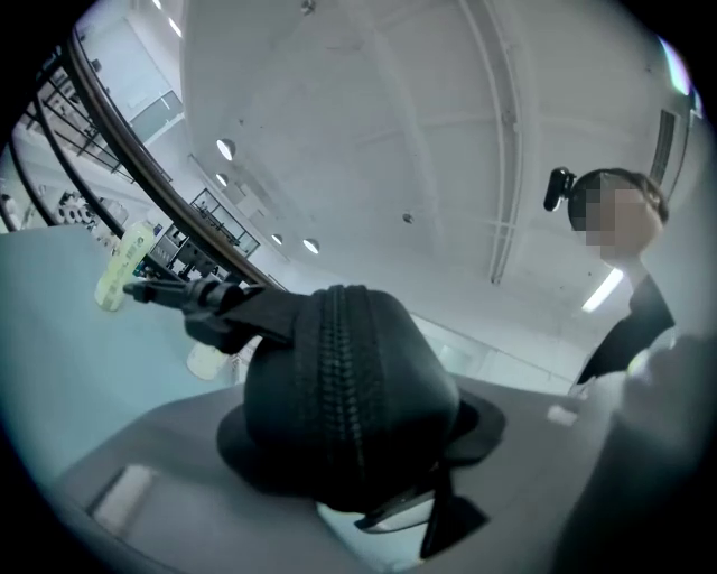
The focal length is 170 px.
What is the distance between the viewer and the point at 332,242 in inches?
226.55

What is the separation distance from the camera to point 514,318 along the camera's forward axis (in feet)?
8.314

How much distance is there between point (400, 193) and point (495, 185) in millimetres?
1683

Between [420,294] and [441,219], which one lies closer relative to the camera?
[441,219]

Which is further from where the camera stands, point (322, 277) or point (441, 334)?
point (322, 277)

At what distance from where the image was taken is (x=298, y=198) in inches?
186.76

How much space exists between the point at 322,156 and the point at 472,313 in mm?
4561

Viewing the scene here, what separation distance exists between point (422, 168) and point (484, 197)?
3.475 feet

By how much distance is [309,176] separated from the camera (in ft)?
12.473

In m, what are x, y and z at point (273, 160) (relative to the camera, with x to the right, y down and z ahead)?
(-2.474, -3.482, 3.703)

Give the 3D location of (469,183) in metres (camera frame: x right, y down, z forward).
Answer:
(1.581, -1.537, 2.031)

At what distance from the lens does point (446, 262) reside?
377.6cm

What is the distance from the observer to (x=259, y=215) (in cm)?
564.1

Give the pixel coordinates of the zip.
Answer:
(334, 371)

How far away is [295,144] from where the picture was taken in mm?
3012

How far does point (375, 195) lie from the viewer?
3371mm

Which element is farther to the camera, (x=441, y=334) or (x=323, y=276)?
(x=323, y=276)

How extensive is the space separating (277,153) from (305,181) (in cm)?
106.6
